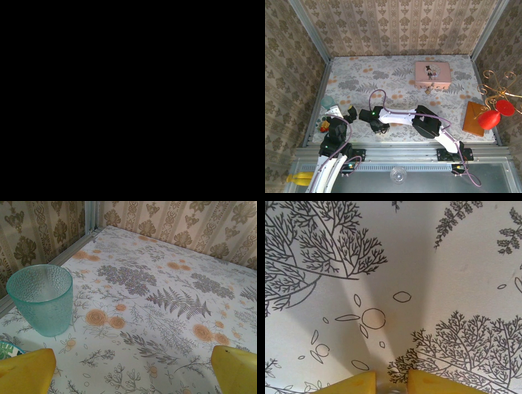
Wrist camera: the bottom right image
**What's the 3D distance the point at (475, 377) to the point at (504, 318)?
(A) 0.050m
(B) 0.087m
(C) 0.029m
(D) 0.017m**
C

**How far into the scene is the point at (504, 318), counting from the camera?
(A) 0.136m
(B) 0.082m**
B

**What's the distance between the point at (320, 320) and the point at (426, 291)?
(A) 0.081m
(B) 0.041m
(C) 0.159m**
B

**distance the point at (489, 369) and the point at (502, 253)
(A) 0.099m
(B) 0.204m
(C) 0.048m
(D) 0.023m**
C

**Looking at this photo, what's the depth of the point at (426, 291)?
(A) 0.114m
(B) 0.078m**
B

